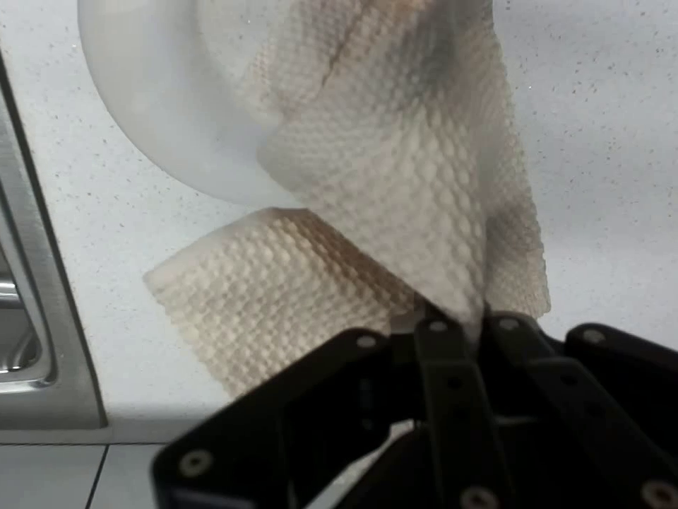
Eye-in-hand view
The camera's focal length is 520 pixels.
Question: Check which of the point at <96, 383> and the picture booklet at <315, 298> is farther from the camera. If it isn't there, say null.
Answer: null

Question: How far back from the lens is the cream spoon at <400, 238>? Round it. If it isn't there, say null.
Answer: null

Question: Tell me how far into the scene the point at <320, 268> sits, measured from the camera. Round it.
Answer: ~16 cm

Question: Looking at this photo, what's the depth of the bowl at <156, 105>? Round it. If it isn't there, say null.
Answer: ~33 cm

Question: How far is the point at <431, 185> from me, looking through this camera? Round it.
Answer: ~14 cm

